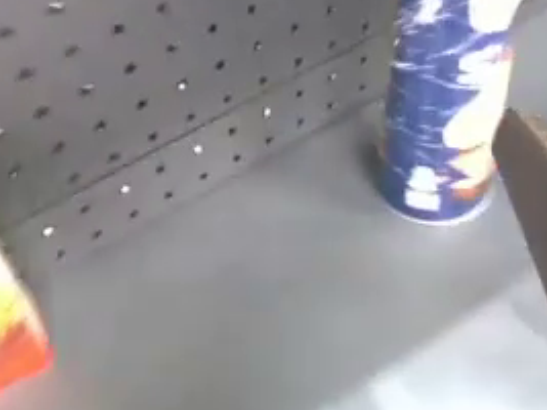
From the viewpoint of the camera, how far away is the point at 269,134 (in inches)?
16.64

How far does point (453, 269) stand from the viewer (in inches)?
15.38

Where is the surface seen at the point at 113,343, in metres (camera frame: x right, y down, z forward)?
(-0.088, 0.076, 0.363)

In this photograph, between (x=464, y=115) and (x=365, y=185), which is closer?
(x=464, y=115)

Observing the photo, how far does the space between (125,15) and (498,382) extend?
25.4 centimetres

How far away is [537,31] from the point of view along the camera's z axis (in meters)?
0.51

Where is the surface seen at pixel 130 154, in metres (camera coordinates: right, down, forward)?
(-0.080, -0.028, 0.365)

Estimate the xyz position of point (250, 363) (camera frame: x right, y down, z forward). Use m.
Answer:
(-0.013, 0.083, 0.357)

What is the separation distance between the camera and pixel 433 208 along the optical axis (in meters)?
0.40

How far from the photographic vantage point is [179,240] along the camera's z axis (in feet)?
1.32

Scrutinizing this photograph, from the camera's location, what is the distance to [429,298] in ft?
1.25

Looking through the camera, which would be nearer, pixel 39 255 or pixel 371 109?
pixel 39 255

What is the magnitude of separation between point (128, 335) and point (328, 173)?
6.41 inches

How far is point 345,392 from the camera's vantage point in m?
0.35

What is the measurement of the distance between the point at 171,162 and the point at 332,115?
0.401 ft

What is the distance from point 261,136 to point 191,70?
3.17 inches

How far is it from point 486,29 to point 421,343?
16.0 centimetres

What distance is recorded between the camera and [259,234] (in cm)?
40.7

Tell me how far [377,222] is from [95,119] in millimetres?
179

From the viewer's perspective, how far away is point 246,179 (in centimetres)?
43.2
